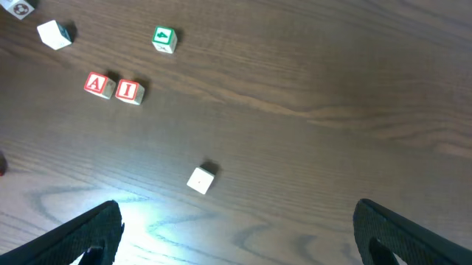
(1) Give me the range from the camera to the white block seen at (202, 177).
A: 25.6 centimetres B: 50.6 centimetres C: 18.2 centimetres D: 36.0 centimetres
Solution: D
(2) Ignore everything else; how wide is the white block seen at (202, 177)?
A: 6.1 centimetres B: 3.2 centimetres C: 1.7 centimetres
Solution: B
